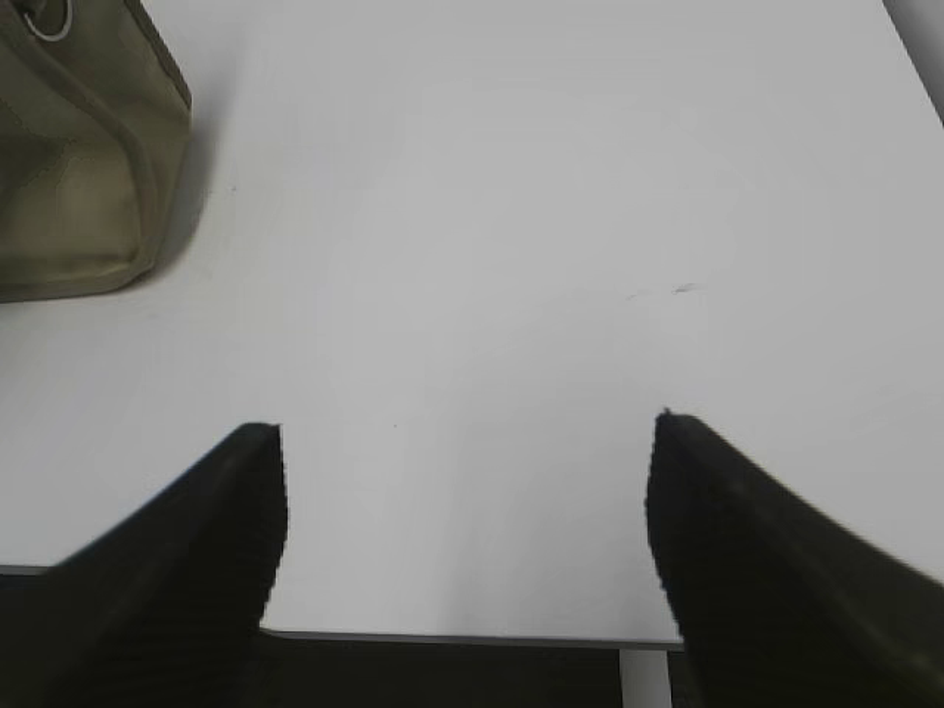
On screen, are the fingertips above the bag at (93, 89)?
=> No.
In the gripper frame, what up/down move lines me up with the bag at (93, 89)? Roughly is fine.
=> 29 mm up.
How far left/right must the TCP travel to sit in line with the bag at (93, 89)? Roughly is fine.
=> 186 mm left.
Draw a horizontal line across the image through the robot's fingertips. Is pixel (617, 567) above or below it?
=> Below.
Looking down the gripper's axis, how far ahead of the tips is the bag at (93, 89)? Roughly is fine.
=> Roughly 297 mm.
